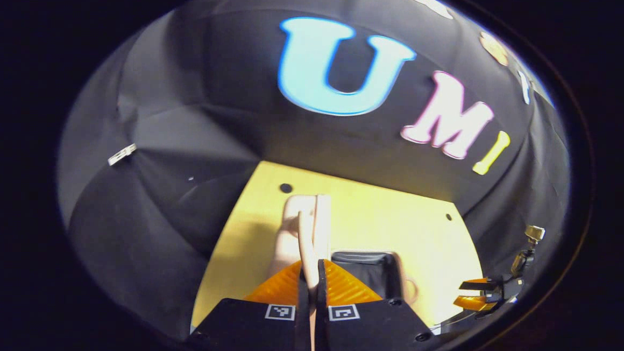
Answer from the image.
### Checking: how far is pixel [342, 299] from pixel [339, 286]? Report lengths in m. Use a full sentence.
Between pixel [342, 299] and pixel [339, 286], the distance is 0.014 metres.

### Quick sanity check: pixel [300, 270] more than 0.07 metres out from the camera?
yep

### depth from camera for pixel [339, 286]
Report lengths in m. Use a full sentence.
Pixel [339, 286] has a depth from the camera of 0.085 metres.

### Please compare pixel [360, 254] and pixel [315, 287] and say which is nearer to the camera. Use a full sentence.
Of pixel [360, 254] and pixel [315, 287], the shallower in depth is pixel [315, 287].

### If you measured straight from pixel [330, 289] to pixel [330, 300] with a ruler, what would you get? Report lengths in m. Use a full sentence.
Taking depth into account, pixel [330, 289] and pixel [330, 300] are 0.012 metres apart.

